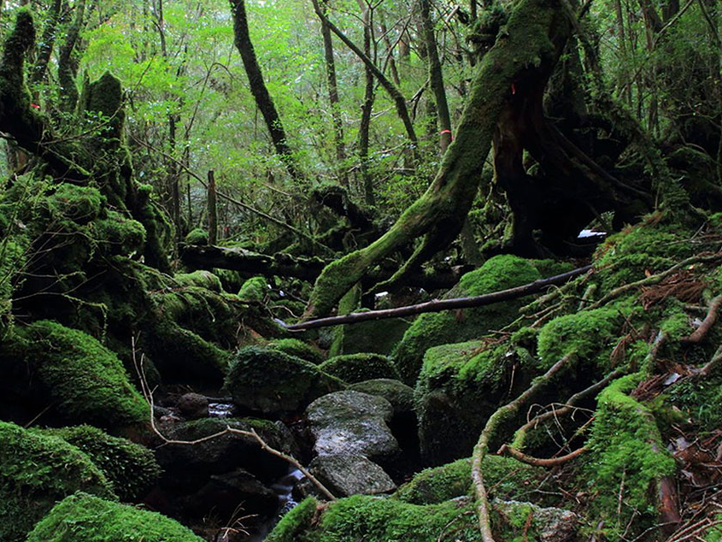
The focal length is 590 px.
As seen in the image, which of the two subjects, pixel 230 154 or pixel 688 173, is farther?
pixel 230 154

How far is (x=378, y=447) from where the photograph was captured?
514 centimetres

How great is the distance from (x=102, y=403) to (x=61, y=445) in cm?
150

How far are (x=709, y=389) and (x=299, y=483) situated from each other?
2.98m

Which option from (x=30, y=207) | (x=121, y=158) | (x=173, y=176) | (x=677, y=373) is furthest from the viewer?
(x=173, y=176)

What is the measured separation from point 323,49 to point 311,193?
1072cm

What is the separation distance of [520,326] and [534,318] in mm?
149

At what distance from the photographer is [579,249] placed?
30.4 feet

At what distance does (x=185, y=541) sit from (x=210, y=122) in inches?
686

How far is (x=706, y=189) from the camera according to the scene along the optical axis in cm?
769

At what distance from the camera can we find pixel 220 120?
19130 millimetres

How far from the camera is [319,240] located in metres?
11.4

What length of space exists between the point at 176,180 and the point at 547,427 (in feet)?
40.2

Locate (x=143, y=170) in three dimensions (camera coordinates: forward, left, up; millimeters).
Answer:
(12214, 4662, 2153)

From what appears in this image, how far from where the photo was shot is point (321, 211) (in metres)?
12.2

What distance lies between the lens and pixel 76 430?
3.90m

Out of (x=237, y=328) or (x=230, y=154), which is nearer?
(x=237, y=328)

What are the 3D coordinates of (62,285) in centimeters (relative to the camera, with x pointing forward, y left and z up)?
(560, 298, -15)

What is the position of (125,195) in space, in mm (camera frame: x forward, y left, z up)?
(7789, 3241, 1038)

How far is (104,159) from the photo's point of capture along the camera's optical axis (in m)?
7.37

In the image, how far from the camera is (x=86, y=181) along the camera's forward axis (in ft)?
23.2

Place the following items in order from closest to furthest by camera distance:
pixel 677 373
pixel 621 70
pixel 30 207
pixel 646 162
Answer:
1. pixel 677 373
2. pixel 30 207
3. pixel 646 162
4. pixel 621 70
